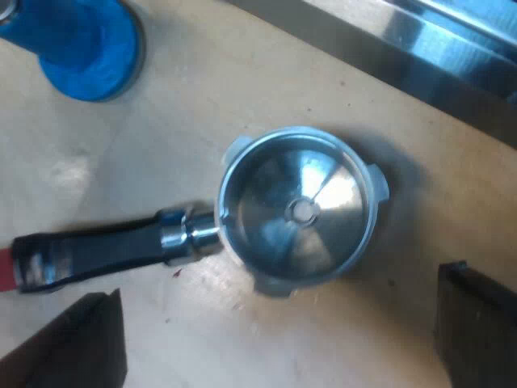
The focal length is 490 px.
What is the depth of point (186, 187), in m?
0.233
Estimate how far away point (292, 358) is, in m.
0.222
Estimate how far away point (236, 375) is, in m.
0.227
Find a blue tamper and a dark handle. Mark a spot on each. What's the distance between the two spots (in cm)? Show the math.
Blue tamper: pixel (86, 42), depth ≈ 21.5 cm
Dark handle: pixel (51, 260), depth ≈ 22.0 cm
Difference across the image ≈ 9.6 cm
Depth difference = 22.0 - 21.5 = 0.5 cm
Distance = √(difference across the image² + depth difference²) = √(9.6² + 0.5²) = 9.6 cm
